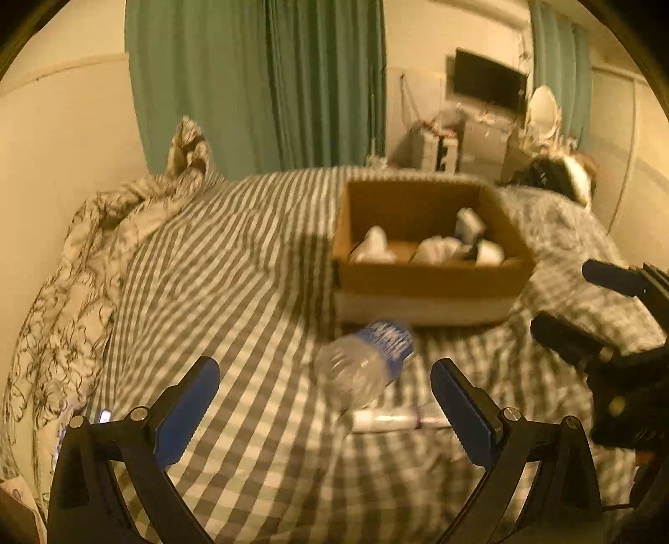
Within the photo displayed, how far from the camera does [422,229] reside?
38.8cm

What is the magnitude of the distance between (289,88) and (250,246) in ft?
6.571

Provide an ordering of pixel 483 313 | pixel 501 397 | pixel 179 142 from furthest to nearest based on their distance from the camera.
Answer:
pixel 179 142 → pixel 483 313 → pixel 501 397

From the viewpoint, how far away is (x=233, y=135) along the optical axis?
1.164 m

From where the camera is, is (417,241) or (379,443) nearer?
(379,443)

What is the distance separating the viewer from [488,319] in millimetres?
257

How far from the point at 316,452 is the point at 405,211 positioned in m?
0.342

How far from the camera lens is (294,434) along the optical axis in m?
0.162

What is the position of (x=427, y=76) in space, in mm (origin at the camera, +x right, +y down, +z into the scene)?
(831, -1698, 1441)

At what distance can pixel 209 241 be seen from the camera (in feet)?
1.236

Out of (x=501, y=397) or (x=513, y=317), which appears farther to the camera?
(x=513, y=317)

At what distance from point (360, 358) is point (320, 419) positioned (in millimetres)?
60

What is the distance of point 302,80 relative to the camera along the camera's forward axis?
1610 millimetres

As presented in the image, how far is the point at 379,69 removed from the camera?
1487mm

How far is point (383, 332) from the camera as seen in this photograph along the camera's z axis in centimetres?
22.3

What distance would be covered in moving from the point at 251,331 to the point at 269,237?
0.230m

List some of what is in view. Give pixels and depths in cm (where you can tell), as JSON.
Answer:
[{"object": "checked bedspread", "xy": [250, 273], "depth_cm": 35.7}, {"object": "slim white tube", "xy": [394, 419], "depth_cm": 18.7}, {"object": "cardboard box", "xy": [431, 283], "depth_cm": 22.5}, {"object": "plastic water bottle", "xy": [367, 363]}]

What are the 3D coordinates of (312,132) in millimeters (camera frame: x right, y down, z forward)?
(-102, -1322, 1929)
